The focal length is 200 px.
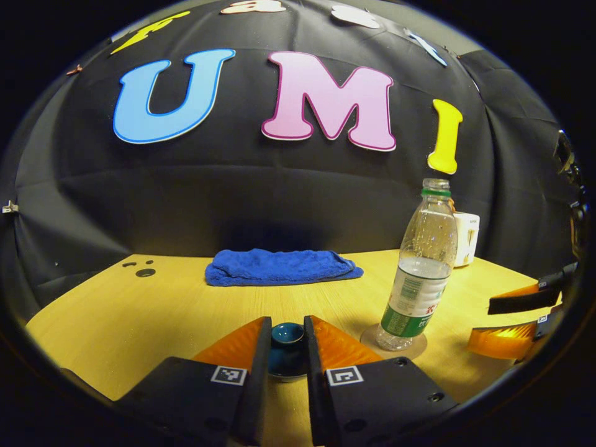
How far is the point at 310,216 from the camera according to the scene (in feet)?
1.640

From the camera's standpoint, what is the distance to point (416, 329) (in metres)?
0.162

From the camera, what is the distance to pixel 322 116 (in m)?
0.399

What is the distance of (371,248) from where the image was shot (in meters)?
0.584

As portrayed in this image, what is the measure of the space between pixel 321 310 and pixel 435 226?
23.0cm

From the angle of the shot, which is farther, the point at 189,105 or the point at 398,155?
the point at 398,155

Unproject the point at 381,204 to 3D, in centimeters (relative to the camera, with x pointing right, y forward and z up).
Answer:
(23.6, 52.4, 6.1)

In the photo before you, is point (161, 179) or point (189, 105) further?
point (161, 179)

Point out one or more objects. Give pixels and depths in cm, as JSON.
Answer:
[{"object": "teacup lid", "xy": [287, 354], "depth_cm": 10.5}]

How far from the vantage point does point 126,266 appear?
38.8 cm

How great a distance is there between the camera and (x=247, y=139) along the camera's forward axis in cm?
39.4

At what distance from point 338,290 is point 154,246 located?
50.8 centimetres

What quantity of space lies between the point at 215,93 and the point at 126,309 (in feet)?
1.740

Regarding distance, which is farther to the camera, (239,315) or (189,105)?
(189,105)

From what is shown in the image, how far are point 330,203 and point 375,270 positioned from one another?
22.3 cm

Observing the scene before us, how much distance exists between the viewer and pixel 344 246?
56.0 cm

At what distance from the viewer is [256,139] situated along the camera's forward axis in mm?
398

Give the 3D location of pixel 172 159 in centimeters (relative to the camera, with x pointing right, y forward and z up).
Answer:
(-28.5, 36.8, 17.1)
